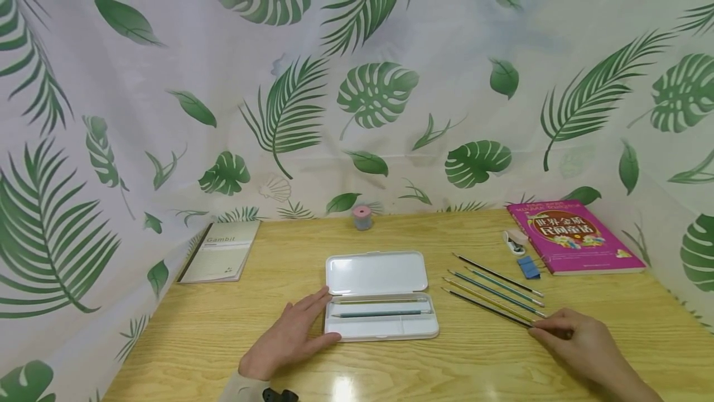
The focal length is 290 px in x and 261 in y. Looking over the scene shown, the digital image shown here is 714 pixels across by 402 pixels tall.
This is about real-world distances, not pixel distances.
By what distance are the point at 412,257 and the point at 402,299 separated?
0.307 ft

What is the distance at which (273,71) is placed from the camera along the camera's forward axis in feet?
1.711

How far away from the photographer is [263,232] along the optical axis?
0.764 metres

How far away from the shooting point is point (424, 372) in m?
0.459

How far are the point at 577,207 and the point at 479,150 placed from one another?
0.319 meters

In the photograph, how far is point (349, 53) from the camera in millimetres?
483

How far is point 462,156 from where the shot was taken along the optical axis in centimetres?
63.2

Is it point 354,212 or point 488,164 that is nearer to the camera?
point 488,164

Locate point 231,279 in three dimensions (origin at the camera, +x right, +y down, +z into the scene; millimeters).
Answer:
(-258, 196, 644)

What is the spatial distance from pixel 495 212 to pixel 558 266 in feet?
0.663

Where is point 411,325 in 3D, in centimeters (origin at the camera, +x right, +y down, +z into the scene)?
(11.4, 24.6, 51.3)

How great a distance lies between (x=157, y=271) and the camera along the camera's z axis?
1.990 feet

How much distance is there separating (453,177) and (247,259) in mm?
532

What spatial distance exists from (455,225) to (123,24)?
0.751 m

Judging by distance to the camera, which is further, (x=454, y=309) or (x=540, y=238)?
(x=540, y=238)

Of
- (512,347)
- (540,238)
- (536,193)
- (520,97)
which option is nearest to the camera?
(512,347)

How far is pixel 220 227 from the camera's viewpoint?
2.617 ft

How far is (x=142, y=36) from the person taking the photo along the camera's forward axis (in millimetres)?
435

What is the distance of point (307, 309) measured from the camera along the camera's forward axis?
502 millimetres

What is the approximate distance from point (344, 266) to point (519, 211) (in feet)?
1.546

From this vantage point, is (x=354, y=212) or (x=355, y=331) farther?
(x=354, y=212)

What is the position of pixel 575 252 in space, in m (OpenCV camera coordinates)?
(0.475, 0.120, 0.601)

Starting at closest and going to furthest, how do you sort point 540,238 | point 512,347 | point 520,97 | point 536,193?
point 512,347, point 520,97, point 540,238, point 536,193
